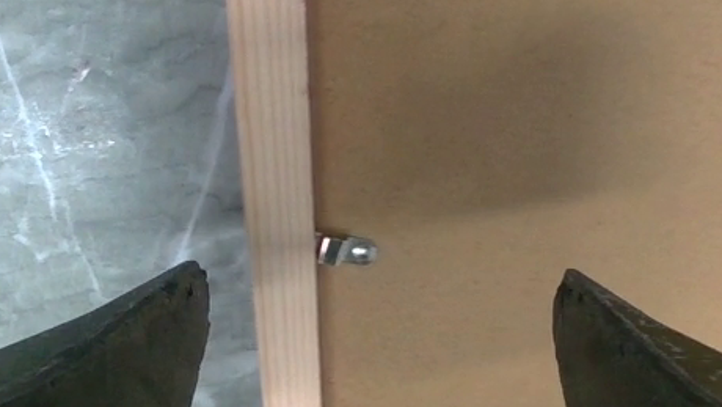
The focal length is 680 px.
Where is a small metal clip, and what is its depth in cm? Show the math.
Position in the image: (342, 250)
Opposite edges: (316, 249), (375, 249)
Size in pixels = 375 − 316 = 59 px
Physical size ≈ 1.6 cm
Depth = focal length × physical size / size in pixels = 680 × 1.6 / 59 = 18.4 cm
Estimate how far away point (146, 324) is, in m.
0.113
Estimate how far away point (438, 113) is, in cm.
16.7
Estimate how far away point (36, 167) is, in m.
0.159
